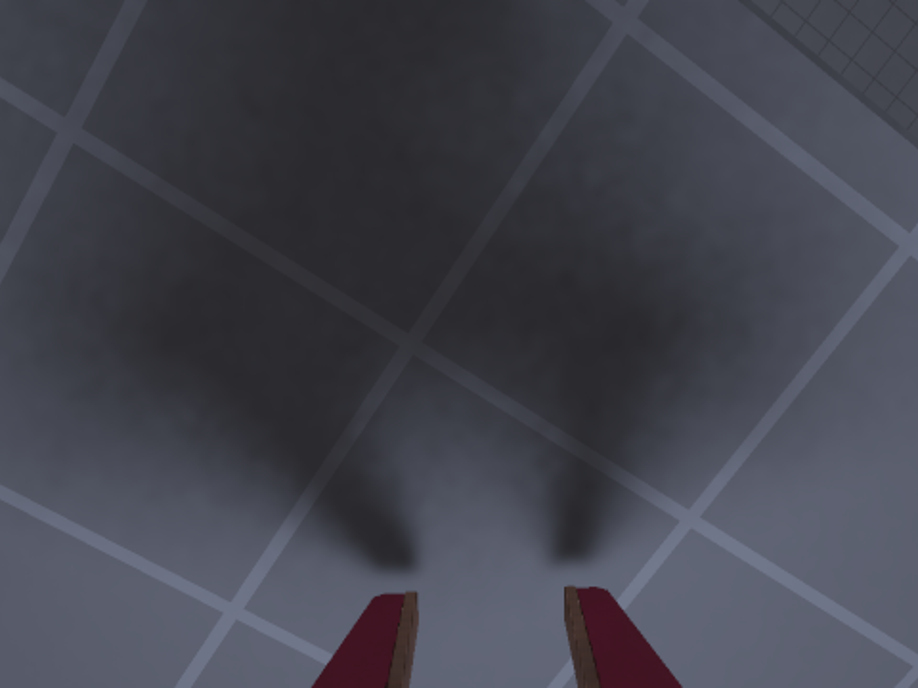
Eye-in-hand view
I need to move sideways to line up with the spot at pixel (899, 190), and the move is 2.5 inches right.
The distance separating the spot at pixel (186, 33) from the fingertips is 3.8 inches.
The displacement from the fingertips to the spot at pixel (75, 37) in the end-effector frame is 2.3 inches left, 3.4 inches up and 0.2 inches forward.
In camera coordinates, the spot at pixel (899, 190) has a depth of 4.0 inches.
